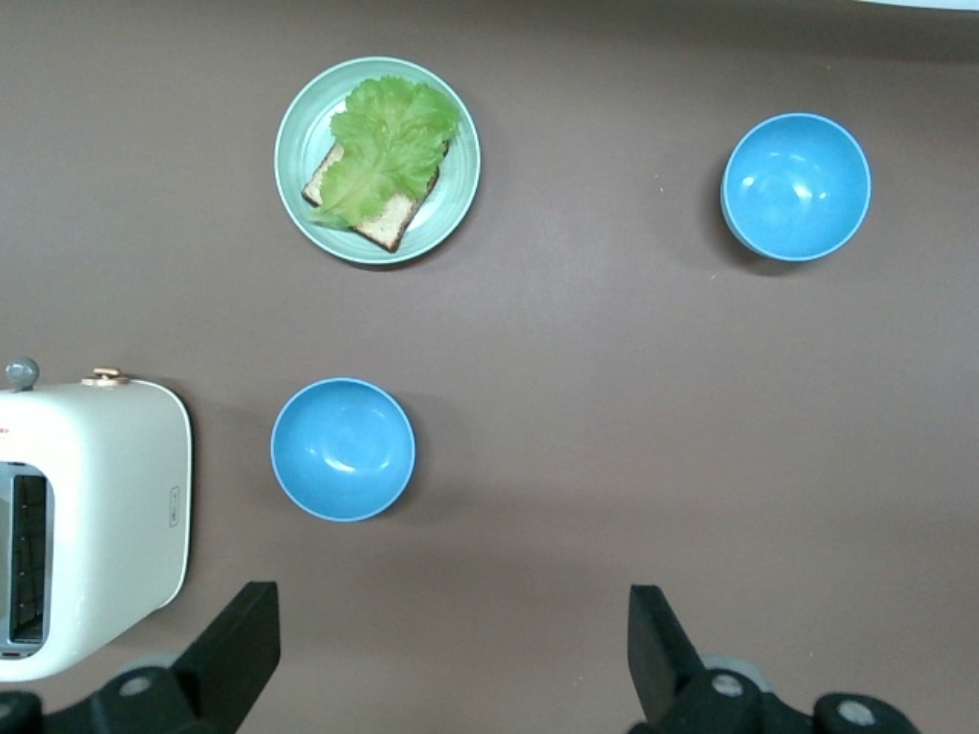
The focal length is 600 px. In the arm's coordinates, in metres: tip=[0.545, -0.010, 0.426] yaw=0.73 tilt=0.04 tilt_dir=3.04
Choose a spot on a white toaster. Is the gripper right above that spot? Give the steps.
White toaster: pixel (97, 447)
Where the gripper would land: (496, 409)
Offset right in the picture ≈ -0.312 m
Offset up in the picture ≈ -0.007 m
Picture right, in the arm's axes = (cos(yaw), sin(yaw)) = (cos(0.73), sin(0.73)) = (0.745, 0.667)
Picture up, in the arm's axes = (-sin(yaw), cos(yaw)) = (-0.667, 0.745)
Move = offset right × picture right + offset up × picture up = -0.312 × (0.745, 0.667) + (-0.007) × (-0.667, 0.745) = (-0.228, -0.213) m
Target = tip + move = (0.545, -0.010) + (-0.228, -0.213) = (0.317, -0.223) m
Distance to move = √((-0.228)² + (-0.213)²) = 0.312 m
Lined up (within 0.02 m)? 0.312 ≥ 0.02, so no
